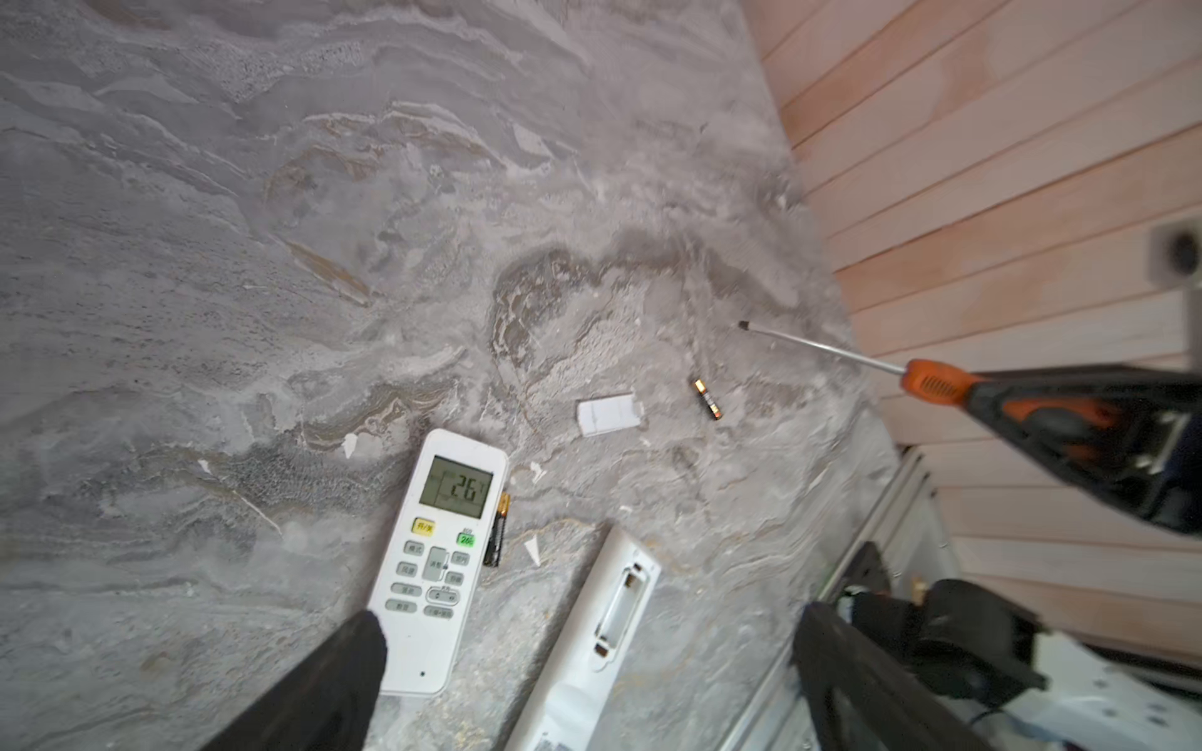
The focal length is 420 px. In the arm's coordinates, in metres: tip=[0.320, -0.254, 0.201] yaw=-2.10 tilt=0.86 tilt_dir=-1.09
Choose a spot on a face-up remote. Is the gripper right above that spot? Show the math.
Face-up remote: pixel (438, 559)
Spot straight below the gripper: (418, 550)
Gap right in the image ≈ 0.011 m
Gap up in the image ≈ -0.005 m
Image right, in the arm's axes = (cos(yaw), sin(yaw)) = (cos(-2.10), sin(-2.10)) = (-0.505, -0.863)
Image up, in the arm's axes = (-sin(yaw), cos(yaw)) = (0.863, -0.505)
Move = gap right * image right + gap up * image up = 0.011 * (-0.505, -0.863) + (-0.005) * (0.863, -0.505) = (-0.010, -0.007) m
Goal = tip + move = (0.320, -0.254) + (-0.010, -0.007) = (0.310, -0.261) m
Distance to move = sqrt((-0.010)^2 + (-0.007)^2) = 0.012 m
Lined up (within 0.02 m)? 0.012 < 0.02, so yes
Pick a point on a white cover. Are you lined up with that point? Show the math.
White cover: pixel (608, 415)
Spot straight below the gripper: (418, 550)
Gap right in the image ≈ 0.139 m
Gap up in the image ≈ 0.085 m
Image right, in the arm's axes = (cos(yaw), sin(yaw)) = (cos(-2.10), sin(-2.10)) = (-0.505, -0.863)
Image up, in the arm's axes = (-sin(yaw), cos(yaw)) = (0.863, -0.505)
Move = gap right * image right + gap up * image up = 0.139 * (-0.505, -0.863) + 0.085 * (0.863, -0.505) = (0.003, -0.163) m
Goal = tip + move = (0.320, -0.254) + (0.003, -0.163) = (0.323, -0.417) m
Distance to move = sqrt(0.003^2 + (-0.163)^2) = 0.163 m
Lined up (within 0.02 m)? 0.163 >= 0.02, so no
